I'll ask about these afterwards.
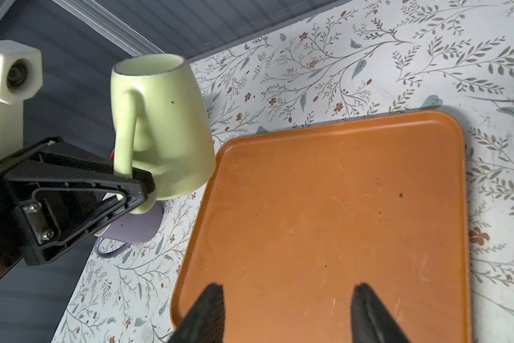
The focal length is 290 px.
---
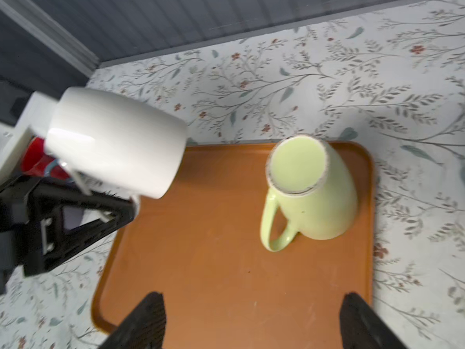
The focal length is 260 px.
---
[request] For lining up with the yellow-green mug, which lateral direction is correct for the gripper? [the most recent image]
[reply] right
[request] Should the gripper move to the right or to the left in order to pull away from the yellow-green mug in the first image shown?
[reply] right
